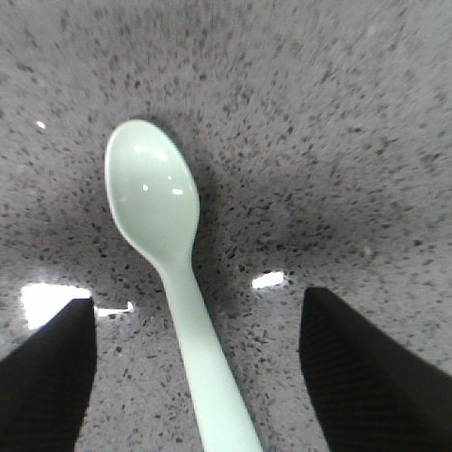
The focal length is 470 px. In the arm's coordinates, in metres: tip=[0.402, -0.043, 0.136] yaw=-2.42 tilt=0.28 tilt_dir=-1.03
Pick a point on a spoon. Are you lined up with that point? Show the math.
Spoon: at (155, 201)
Where the gripper would land: (185, 269)
Gap right in the picture ≈ -0.011 m
Gap up in the picture ≈ 0.026 m
Picture right, in the arm's axes = (cos(yaw), sin(yaw)) = (cos(-2.42), sin(-2.42)) = (-0.751, -0.661)
Picture up, in the arm's axes = (-sin(yaw), cos(yaw)) = (0.661, -0.751)
Move = gap right × picture right + gap up × picture up = -0.011 × (-0.751, -0.661) + 0.026 × (0.661, -0.751) = (0.025, -0.012) m
New position = tip + move = (0.402, -0.043) + (0.025, -0.012) = (0.427, -0.055) m
Distance to move = √(0.025² + (-0.012)²) = 0.028 m
Lined up (within 0.02 m)? 0.028 ≥ 0.02, so no
